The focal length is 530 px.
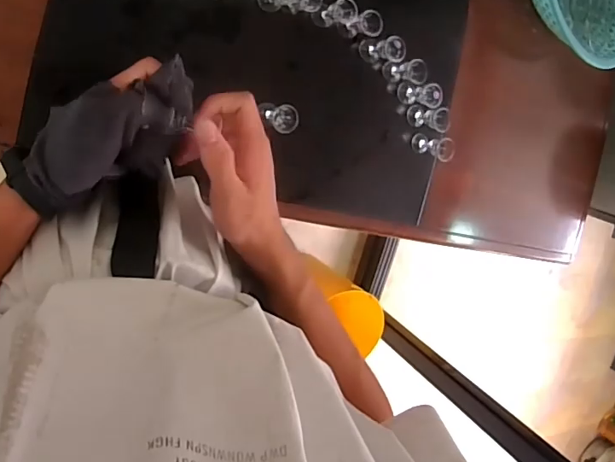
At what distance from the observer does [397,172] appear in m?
0.706

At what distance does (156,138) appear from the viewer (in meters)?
0.361

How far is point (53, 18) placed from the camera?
47.4 cm

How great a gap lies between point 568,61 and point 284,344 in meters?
0.811

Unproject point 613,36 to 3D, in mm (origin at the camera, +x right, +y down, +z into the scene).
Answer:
(542, -296, 745)

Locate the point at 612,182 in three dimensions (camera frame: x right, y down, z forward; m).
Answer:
(0.612, -0.069, 0.913)

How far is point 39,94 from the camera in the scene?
494 millimetres

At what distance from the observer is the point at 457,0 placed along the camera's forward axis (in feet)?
2.283

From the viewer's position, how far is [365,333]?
1295 mm

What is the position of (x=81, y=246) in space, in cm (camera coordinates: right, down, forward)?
(-15.9, 1.4, 34.9)

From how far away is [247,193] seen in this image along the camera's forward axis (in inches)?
14.98

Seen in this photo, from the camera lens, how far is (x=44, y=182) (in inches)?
12.85

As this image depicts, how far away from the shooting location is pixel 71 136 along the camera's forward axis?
326 millimetres
